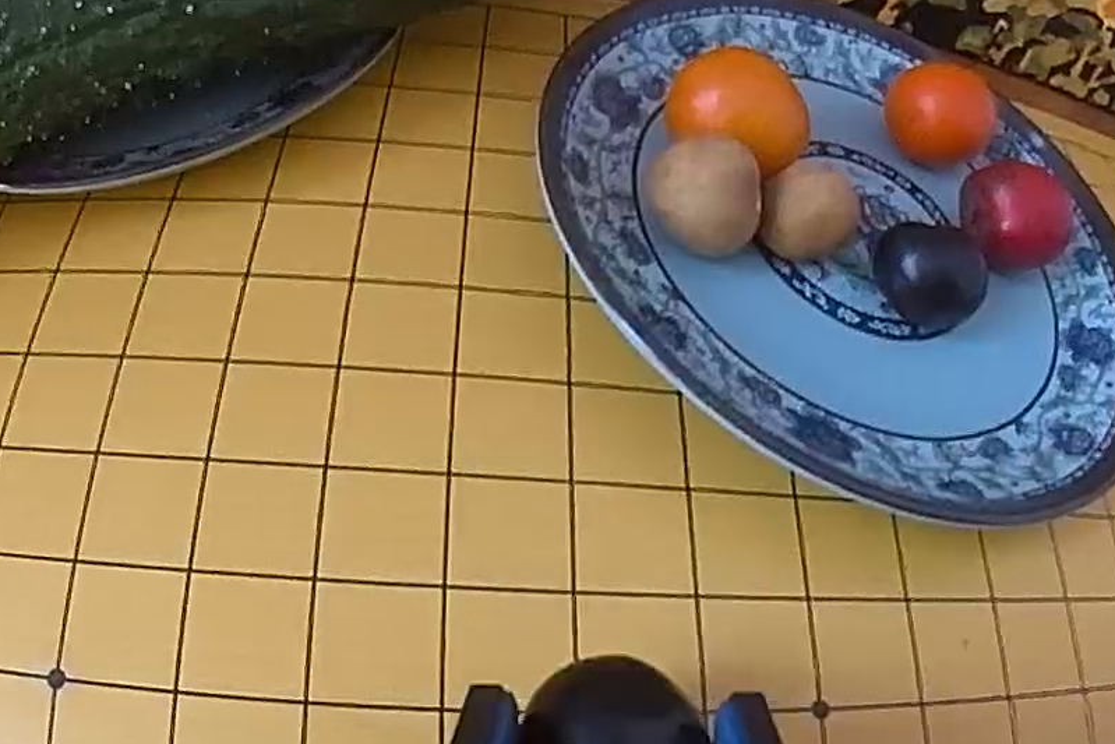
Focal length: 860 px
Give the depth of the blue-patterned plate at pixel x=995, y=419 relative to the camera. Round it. 19 cm
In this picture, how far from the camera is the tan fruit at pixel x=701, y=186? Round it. 17 cm
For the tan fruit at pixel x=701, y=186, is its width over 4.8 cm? No
